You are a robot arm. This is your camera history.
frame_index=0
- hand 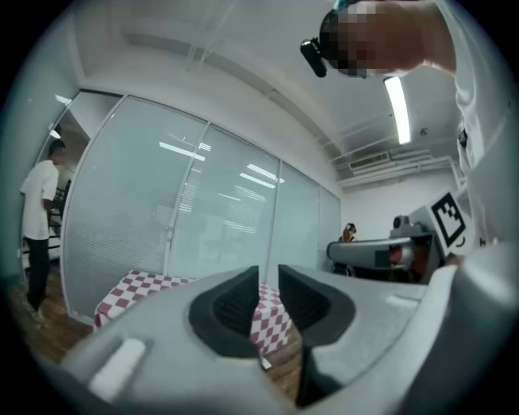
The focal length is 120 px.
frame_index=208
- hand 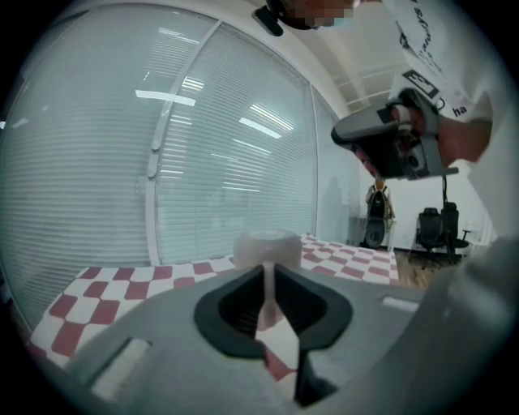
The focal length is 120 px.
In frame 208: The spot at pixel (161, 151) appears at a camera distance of 0.36 m.
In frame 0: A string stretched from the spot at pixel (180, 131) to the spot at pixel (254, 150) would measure 0.97 m.
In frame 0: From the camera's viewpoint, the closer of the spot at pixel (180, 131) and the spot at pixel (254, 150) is the spot at pixel (180, 131).
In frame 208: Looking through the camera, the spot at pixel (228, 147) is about 0.54 m away.
